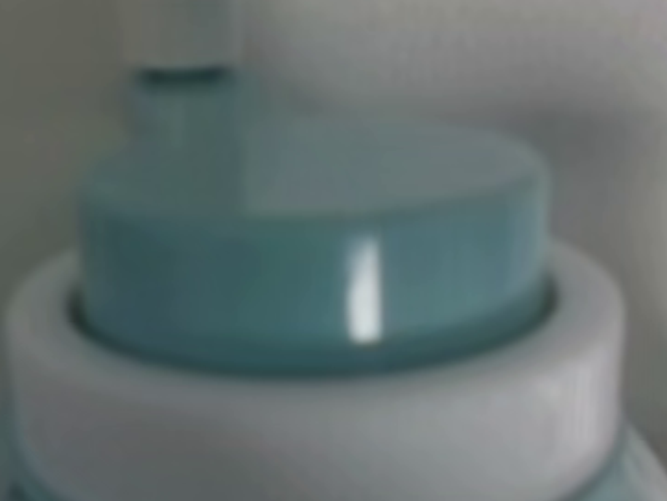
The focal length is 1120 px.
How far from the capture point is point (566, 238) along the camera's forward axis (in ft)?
0.41

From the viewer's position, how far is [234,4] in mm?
114

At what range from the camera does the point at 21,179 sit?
0.12 m

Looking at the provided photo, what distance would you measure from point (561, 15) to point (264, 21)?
0.099ft

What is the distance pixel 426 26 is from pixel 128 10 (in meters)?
0.03

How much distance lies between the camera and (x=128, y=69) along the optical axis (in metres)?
0.12

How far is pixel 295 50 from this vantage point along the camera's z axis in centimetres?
11.6

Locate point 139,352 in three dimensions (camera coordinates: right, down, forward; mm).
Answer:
(-22, 11, 123)

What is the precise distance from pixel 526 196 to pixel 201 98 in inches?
1.43

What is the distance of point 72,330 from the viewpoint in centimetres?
12.3

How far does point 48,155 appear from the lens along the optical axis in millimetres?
117

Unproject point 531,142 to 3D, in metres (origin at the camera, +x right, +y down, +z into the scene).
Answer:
(0.021, -0.011, 0.121)

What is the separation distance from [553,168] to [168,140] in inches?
1.62

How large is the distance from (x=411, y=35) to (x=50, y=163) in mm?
40

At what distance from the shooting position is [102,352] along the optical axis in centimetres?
12.3

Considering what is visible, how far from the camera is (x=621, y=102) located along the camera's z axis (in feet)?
0.40

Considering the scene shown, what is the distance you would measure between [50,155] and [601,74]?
5.8cm

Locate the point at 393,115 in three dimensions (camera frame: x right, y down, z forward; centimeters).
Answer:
(0.6, -1.4, 11.9)
